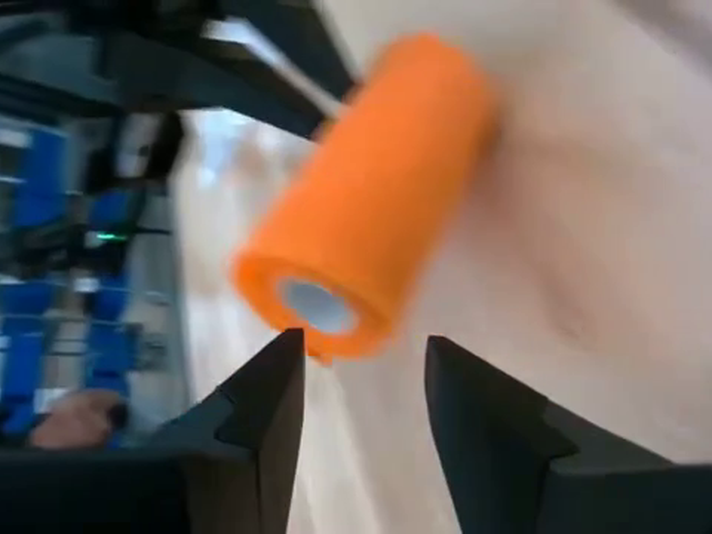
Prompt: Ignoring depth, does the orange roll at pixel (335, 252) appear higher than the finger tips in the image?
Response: yes

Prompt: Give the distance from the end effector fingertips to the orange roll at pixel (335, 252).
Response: 2.3 cm

